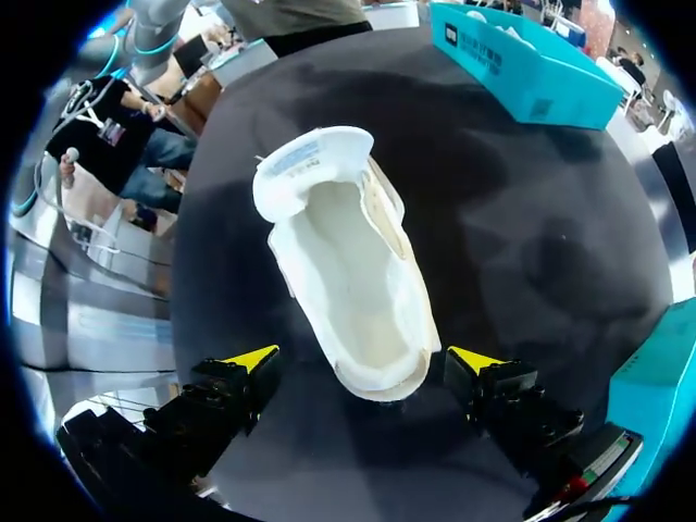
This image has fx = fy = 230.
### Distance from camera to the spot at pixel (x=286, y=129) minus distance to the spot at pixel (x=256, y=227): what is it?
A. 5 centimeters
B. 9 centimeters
A.

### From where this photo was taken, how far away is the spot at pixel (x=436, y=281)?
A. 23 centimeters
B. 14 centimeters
A.

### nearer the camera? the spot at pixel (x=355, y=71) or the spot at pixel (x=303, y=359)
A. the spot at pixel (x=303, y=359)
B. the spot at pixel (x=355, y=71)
A.

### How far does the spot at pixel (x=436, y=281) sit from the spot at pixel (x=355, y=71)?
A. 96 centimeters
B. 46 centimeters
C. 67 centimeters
B.

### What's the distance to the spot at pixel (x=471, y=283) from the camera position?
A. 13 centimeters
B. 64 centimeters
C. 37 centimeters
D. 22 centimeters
D.

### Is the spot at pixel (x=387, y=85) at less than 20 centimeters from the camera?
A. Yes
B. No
B.

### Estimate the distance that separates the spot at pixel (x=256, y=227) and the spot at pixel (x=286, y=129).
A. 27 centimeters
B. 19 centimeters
B.

